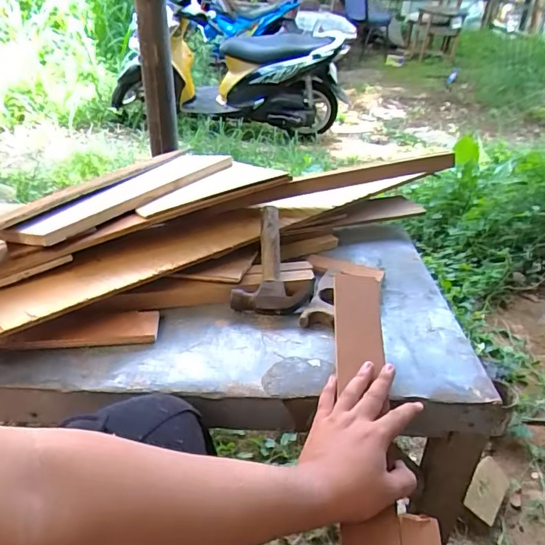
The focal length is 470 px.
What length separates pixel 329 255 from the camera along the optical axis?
86.2 cm

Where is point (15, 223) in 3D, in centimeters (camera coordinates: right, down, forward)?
(-34.5, -6.7, 63.9)

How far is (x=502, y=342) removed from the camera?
4.939 feet

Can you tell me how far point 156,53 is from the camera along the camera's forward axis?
4.020 ft

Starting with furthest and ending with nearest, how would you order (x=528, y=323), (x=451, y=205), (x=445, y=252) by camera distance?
1. (x=451, y=205)
2. (x=445, y=252)
3. (x=528, y=323)

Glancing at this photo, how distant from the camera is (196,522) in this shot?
1.134ft

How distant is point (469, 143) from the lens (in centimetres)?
210.1

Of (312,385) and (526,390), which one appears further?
(526,390)

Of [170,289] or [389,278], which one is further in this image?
[389,278]

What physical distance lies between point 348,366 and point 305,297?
142 mm

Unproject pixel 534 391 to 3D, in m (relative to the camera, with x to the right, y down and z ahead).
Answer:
(0.727, 0.332, 1.320)

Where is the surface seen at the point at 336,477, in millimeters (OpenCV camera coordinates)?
(59, 191, 443)

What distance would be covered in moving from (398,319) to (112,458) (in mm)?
488

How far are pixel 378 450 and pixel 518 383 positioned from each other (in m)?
1.069

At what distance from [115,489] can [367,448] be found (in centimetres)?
25.3

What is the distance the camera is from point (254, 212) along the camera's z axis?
0.831 m

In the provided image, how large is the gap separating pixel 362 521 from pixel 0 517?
328 millimetres

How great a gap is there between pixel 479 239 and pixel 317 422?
160.6 centimetres

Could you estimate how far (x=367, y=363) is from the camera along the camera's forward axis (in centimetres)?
57.0

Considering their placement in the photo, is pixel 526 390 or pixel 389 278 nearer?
pixel 389 278

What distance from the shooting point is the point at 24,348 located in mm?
607

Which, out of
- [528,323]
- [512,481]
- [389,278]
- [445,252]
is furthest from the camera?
[445,252]

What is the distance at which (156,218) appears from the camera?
0.700 metres
